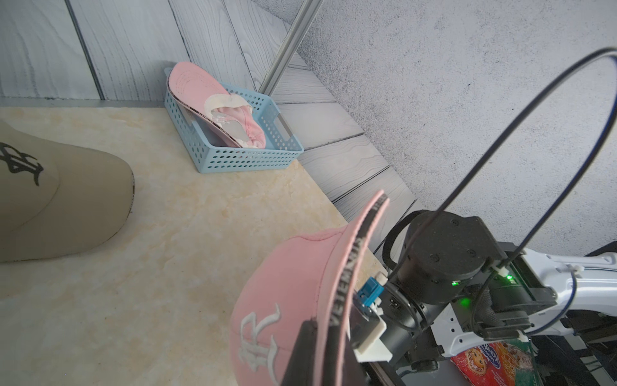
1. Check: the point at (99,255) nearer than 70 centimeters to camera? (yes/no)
Yes.
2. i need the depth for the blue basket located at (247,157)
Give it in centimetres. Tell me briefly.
The blue basket located at (247,157) is at a depth of 49.1 centimeters.
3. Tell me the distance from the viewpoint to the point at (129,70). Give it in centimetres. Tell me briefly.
The camera is separated from the point at (129,70) by 39.8 centimeters.
